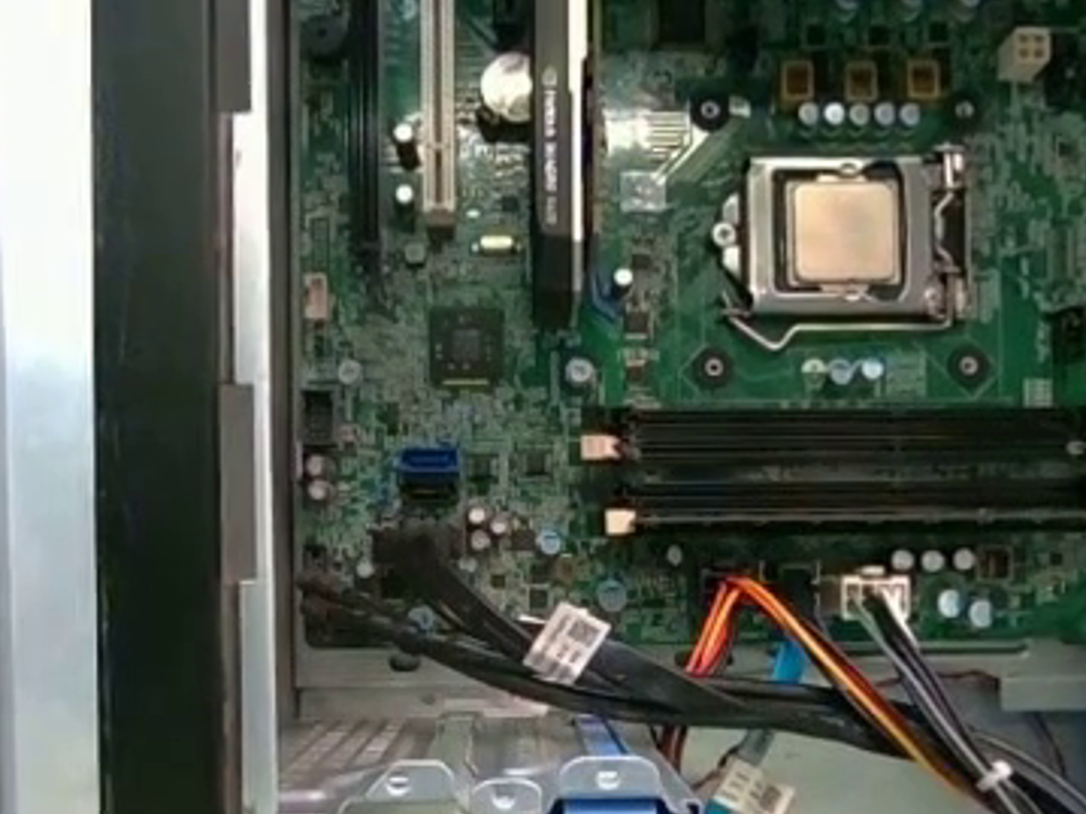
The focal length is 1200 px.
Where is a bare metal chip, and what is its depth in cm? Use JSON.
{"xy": [845, 222], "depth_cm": 34.5}
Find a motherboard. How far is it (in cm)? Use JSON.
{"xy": [718, 252], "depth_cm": 34.8}
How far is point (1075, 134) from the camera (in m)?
0.35
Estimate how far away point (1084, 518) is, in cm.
34.3
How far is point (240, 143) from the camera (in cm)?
19.4
